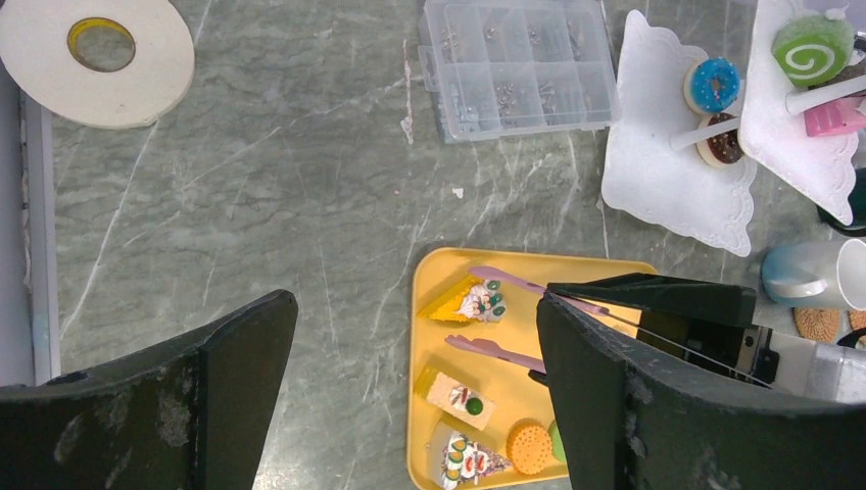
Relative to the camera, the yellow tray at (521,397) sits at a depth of 43.8 cm.
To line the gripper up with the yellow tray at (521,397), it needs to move 9.4 cm right.
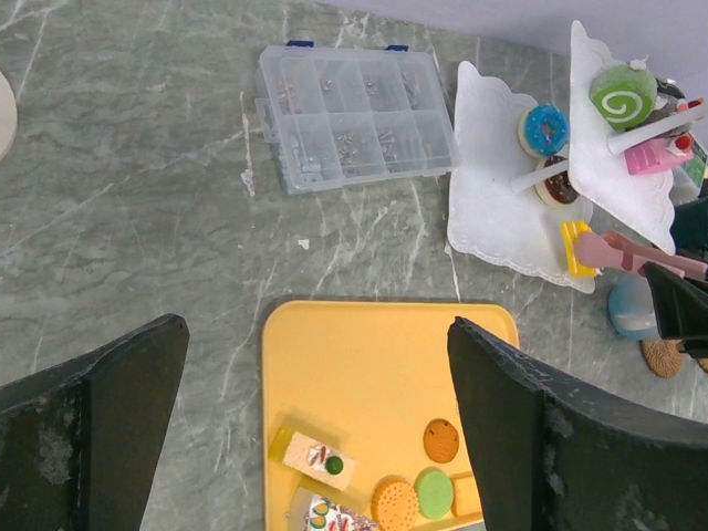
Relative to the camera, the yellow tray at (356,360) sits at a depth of 45.9 cm.
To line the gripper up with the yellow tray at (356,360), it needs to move 2.7 cm right.
